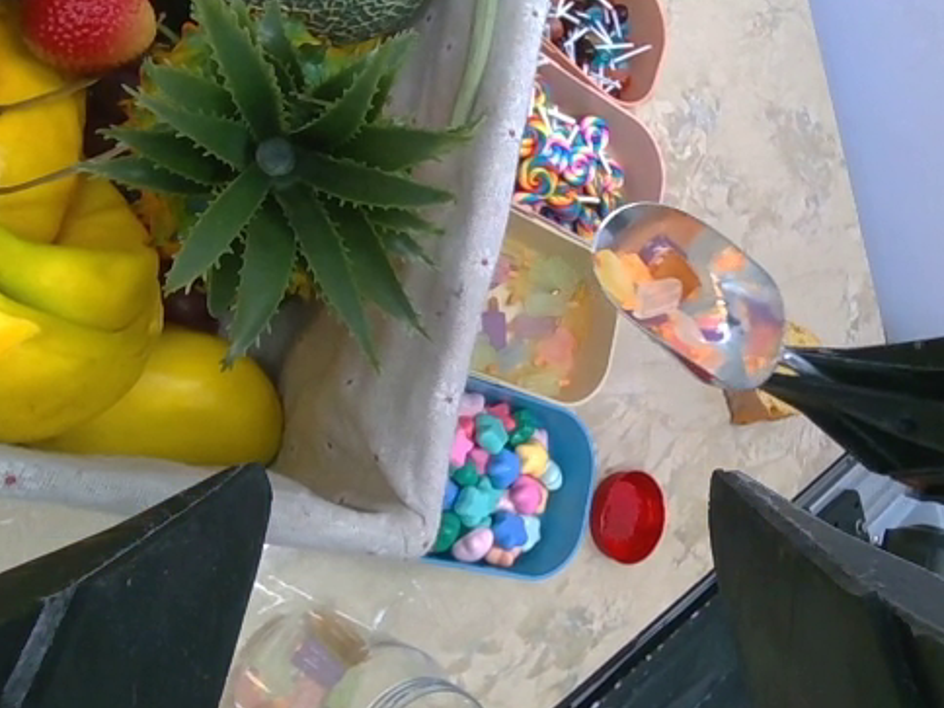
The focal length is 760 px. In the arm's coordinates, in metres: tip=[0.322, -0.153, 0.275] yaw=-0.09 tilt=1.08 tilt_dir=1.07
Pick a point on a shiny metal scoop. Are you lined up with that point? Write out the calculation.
Shiny metal scoop: pixel (673, 272)
Where the gripper would land if it went straight down: (166, 452)
Error right in the picture ≈ 0.154 m
Error up in the picture ≈ 0.077 m
Picture right, in the arm's axes = (cos(yaw), sin(yaw)) = (cos(-0.09), sin(-0.09)) = (0.996, -0.090)
Picture up, in the arm's axes = (-sin(yaw), cos(yaw)) = (0.090, 0.996)
Move = error right · picture right + error up · picture up = 0.154 · (0.996, -0.090) + 0.077 · (0.090, 0.996) = (0.160, 0.063) m
Goal = tip + move = (0.322, -0.153) + (0.160, 0.063) = (0.482, -0.090) m
Distance to move = √(0.160² + 0.063²) = 0.172 m
Lined up (within 0.02 m)? 0.172 ≥ 0.02, so no
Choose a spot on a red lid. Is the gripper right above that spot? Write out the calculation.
Red lid: pixel (629, 513)
Where the gripper would land if it went straight down: (166, 452)
Error right in the picture ≈ 0.309 m
Error up in the picture ≈ -0.046 m
Picture right, in the arm's axes = (cos(yaw), sin(yaw)) = (cos(-0.09), sin(-0.09)) = (0.996, -0.090)
Picture up, in the arm's axes = (-sin(yaw), cos(yaw)) = (0.090, 0.996)
Move = error right · picture right + error up · picture up = 0.309 · (0.996, -0.090) + (-0.046) · (0.090, 0.996) = (0.304, -0.074) m
Goal = tip + move = (0.322, -0.153) + (0.304, -0.074) = (0.626, -0.227) m
Distance to move = √(0.304² + (-0.074)²) = 0.313 m
Lined up (within 0.02 m)? 0.313 ≥ 0.02, so no
